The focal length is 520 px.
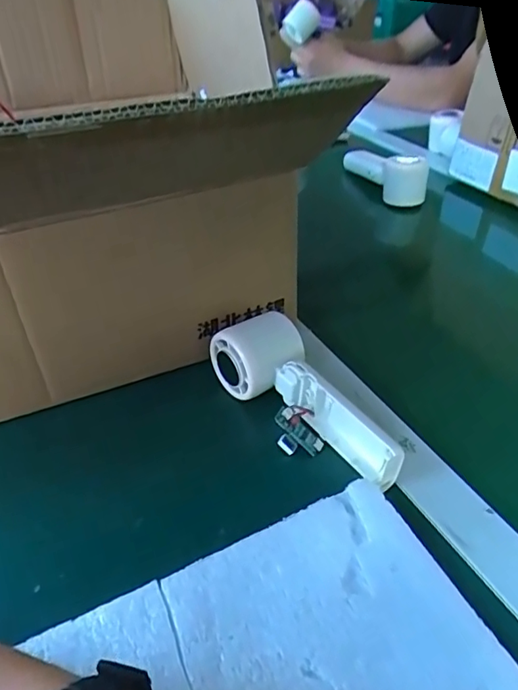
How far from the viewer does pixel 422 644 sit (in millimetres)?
261

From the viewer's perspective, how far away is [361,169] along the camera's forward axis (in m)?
0.755

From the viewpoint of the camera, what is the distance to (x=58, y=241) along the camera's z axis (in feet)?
1.044

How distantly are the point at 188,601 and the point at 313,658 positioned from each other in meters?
0.070

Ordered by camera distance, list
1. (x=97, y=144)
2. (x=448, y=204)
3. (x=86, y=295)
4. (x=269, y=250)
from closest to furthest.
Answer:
(x=97, y=144)
(x=86, y=295)
(x=269, y=250)
(x=448, y=204)

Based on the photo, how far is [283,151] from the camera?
33.2cm

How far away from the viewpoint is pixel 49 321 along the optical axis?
36.2 cm

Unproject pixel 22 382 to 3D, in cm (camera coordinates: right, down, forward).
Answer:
(-17.2, 2.7, 38.0)

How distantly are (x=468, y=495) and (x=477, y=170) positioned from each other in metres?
0.554

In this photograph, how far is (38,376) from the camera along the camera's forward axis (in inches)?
15.15

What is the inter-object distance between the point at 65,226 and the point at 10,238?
0.103 ft

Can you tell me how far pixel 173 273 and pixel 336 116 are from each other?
0.156 meters

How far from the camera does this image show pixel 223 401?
1.402 feet

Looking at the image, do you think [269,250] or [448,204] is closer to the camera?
[269,250]

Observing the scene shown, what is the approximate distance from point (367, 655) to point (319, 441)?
0.471 ft

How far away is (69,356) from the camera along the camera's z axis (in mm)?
388

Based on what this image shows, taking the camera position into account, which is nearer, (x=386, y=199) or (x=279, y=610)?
(x=279, y=610)

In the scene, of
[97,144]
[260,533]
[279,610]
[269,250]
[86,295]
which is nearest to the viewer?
[97,144]

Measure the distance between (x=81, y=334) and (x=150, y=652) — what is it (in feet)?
0.709

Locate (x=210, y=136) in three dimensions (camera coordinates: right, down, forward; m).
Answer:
(-0.025, -0.108, 0.271)

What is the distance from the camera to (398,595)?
0.917 ft

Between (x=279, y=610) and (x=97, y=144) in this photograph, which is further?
(x=279, y=610)

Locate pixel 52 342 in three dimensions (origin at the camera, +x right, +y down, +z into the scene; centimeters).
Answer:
(-14.7, -0.2, 37.5)
